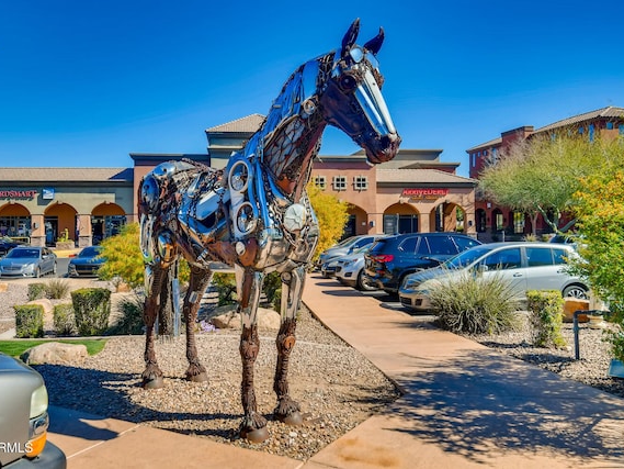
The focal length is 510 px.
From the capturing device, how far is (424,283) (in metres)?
10.6

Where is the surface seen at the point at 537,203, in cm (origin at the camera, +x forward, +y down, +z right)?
(3838, -231, 1693)

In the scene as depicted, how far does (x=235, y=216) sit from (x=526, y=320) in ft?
27.0

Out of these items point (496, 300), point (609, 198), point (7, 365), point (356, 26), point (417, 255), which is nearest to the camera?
point (7, 365)

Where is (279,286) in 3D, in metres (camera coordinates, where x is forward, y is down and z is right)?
(12.60, 1.28, -0.82)

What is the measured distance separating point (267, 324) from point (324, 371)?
3.47m

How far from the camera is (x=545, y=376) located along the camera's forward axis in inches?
246

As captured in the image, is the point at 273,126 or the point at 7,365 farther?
the point at 273,126

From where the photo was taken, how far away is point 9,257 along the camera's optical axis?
22.5 m

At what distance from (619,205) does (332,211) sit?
13285 mm

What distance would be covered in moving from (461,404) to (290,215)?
271 cm

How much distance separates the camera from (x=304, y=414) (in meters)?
4.84

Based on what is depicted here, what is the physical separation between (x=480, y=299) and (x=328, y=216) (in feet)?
27.0

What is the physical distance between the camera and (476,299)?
9236 mm

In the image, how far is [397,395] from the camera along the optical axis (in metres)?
5.55

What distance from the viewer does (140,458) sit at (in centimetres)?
382

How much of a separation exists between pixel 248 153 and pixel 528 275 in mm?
9013

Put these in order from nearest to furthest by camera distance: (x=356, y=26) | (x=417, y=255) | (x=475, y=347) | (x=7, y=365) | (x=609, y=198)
1. (x=7, y=365)
2. (x=356, y=26)
3. (x=609, y=198)
4. (x=475, y=347)
5. (x=417, y=255)

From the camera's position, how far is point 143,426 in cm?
448

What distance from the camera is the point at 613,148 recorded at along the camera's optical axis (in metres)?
31.7

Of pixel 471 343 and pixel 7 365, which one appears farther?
pixel 471 343

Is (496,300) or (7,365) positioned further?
(496,300)

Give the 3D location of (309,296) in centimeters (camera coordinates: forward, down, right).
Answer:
(1481, 179, -7)
